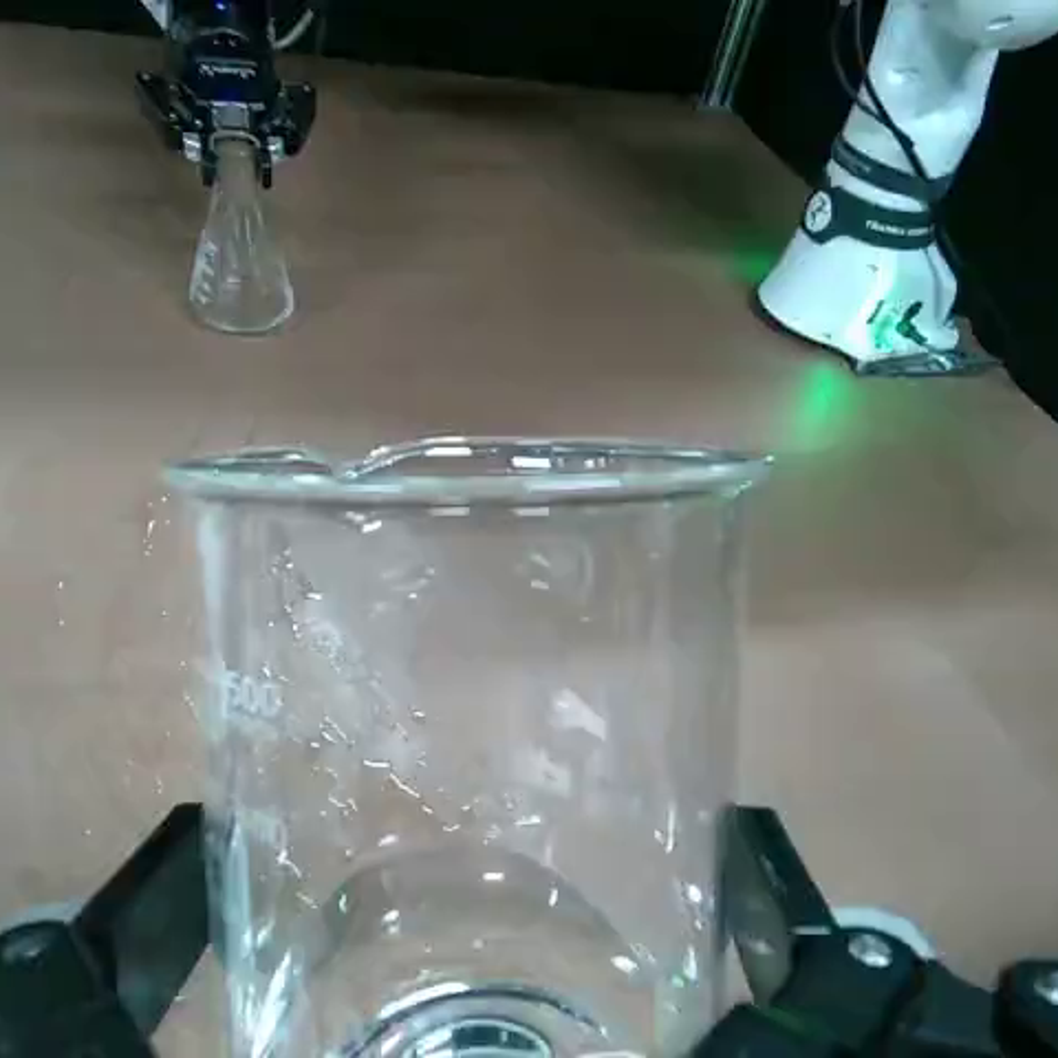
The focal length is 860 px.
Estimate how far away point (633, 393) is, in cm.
76.4
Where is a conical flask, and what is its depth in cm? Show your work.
Pixel: (241, 287)
Endpoints: (242, 137), (242, 333)
Apparent size = 333 - 137 = 196 px
Actual size: about 15.4 cm
Distance = focal length * actual size / apparent size = 860 * 15.4 / 196 = 67.6 cm
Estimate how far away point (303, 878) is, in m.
0.16
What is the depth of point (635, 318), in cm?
86.0
